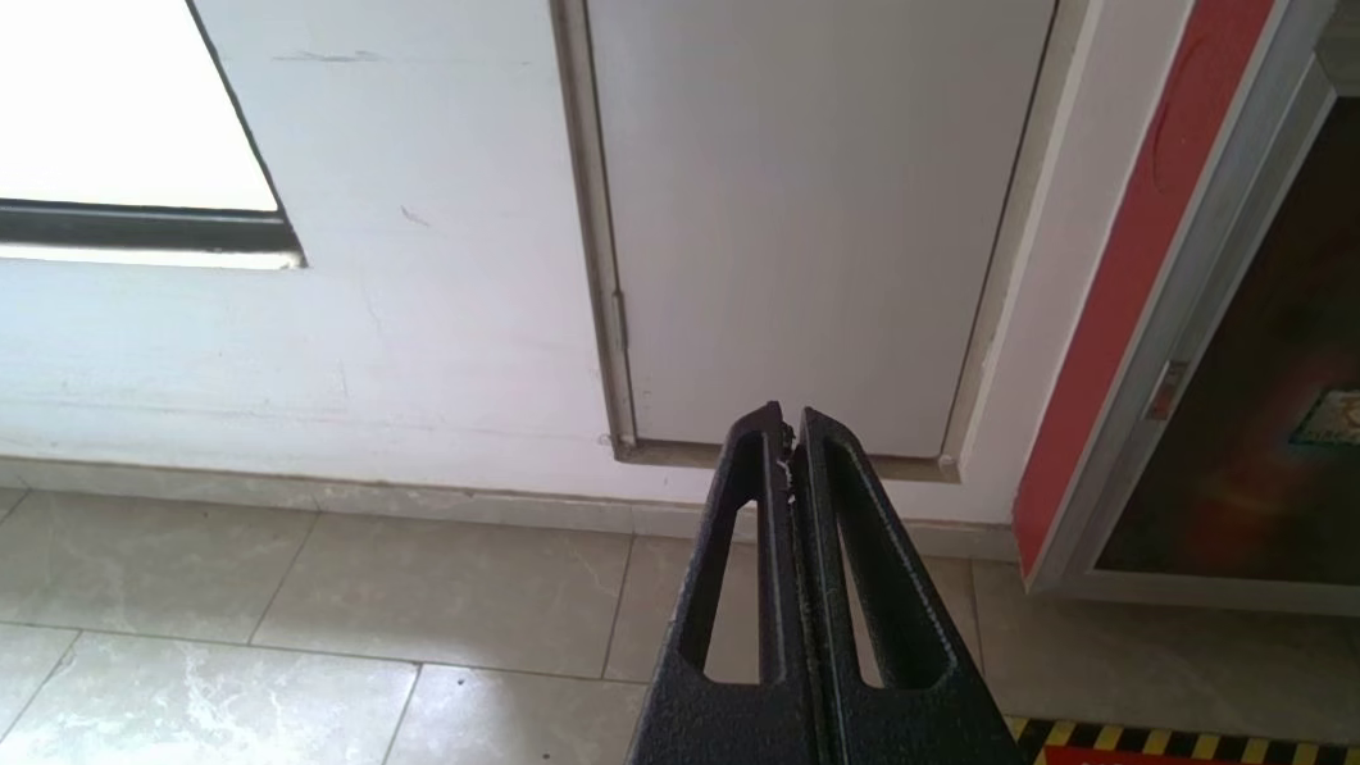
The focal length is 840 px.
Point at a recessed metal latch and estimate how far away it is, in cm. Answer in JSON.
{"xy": [1172, 373], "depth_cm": 92.1}
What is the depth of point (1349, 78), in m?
0.69
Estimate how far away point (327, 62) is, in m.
0.96
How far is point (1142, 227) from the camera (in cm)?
90.4
